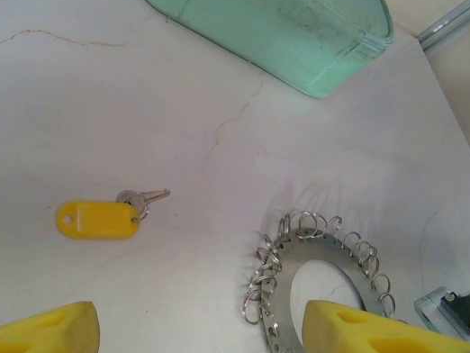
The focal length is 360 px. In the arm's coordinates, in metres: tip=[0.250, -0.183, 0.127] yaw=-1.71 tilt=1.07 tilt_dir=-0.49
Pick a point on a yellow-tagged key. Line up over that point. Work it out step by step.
Yellow-tagged key: pixel (81, 220)
Spot straight below the gripper: (81, 351)
Error right in the picture ≈ -0.012 m
Error up in the picture ≈ 0.067 m
Picture right, in the arm's axes = (cos(yaw), sin(yaw)) = (cos(-1.71), sin(-1.71)) = (-0.139, -0.990)
Picture up, in the arm's axes = (-sin(yaw), cos(yaw)) = (0.990, -0.139)
Move = error right * picture right + error up * picture up = -0.012 * (-0.139, -0.990) + 0.067 * (0.990, -0.139) = (0.068, 0.003) m
Target = tip + move = (0.250, -0.183) + (0.068, 0.003) = (0.318, -0.180) m
Distance to move = sqrt(0.068^2 + 0.003^2) = 0.068 m
Lined up before the move (within 0.02 m)? 0.068 >= 0.02, so no
